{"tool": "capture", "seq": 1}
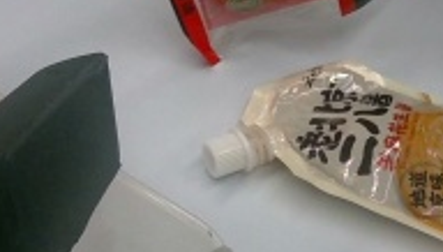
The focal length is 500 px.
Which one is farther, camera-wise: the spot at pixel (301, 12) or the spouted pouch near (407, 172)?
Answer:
The spot at pixel (301, 12).
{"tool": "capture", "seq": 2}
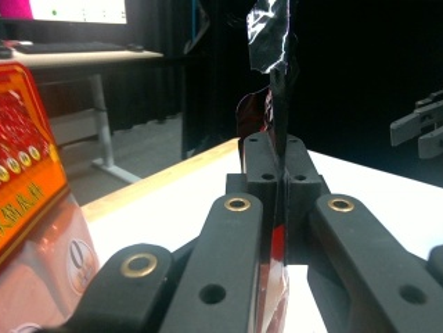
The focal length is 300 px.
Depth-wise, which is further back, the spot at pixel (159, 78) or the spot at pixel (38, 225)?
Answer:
The spot at pixel (159, 78).
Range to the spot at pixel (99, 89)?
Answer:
1695 millimetres.
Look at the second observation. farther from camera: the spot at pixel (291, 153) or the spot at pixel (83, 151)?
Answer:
The spot at pixel (83, 151).
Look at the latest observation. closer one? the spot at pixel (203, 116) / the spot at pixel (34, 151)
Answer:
The spot at pixel (34, 151).
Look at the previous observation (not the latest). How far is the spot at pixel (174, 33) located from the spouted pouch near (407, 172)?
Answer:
160 millimetres.
